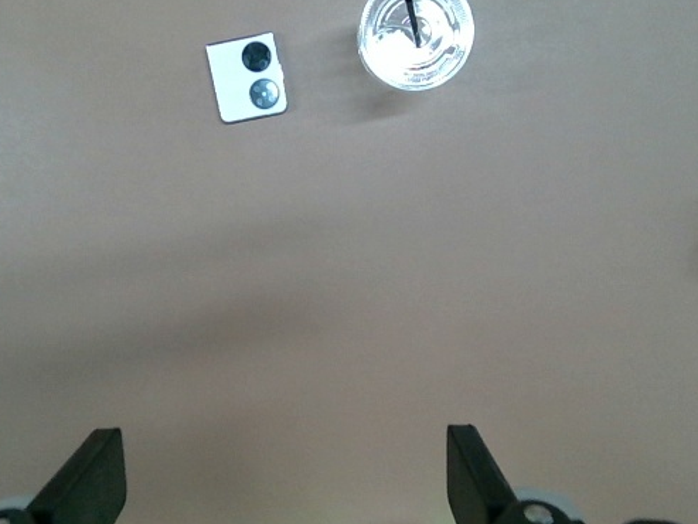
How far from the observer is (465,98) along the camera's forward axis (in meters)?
0.61

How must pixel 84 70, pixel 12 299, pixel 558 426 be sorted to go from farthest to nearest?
pixel 558 426, pixel 12 299, pixel 84 70

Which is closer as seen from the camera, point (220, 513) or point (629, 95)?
point (629, 95)

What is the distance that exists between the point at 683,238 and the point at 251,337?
0.52 meters

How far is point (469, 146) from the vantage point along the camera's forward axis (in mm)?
619

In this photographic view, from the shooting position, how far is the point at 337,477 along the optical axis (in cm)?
70.8

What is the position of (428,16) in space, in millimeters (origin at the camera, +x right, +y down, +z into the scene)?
(66, -205, 450)

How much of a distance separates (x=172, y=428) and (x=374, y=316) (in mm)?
291

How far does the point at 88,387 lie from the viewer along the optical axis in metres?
0.67

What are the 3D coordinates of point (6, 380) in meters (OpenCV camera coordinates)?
(-0.425, 0.147, 0.662)

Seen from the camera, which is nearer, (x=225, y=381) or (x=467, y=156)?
(x=467, y=156)

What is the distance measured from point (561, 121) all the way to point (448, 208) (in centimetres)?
15.8

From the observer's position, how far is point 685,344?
684 millimetres

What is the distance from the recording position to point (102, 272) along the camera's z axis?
636 mm

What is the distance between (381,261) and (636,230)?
29.8 centimetres

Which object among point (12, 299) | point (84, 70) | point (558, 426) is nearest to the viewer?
point (84, 70)

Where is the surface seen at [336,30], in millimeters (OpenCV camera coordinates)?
(-14, -252, 584)

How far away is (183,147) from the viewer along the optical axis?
60.6 cm

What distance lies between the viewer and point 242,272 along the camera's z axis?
0.64 meters

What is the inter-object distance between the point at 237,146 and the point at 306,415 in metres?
0.34

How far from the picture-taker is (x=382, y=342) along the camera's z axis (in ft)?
2.19

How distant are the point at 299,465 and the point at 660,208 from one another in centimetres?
53.2

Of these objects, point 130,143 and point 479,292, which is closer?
point 130,143
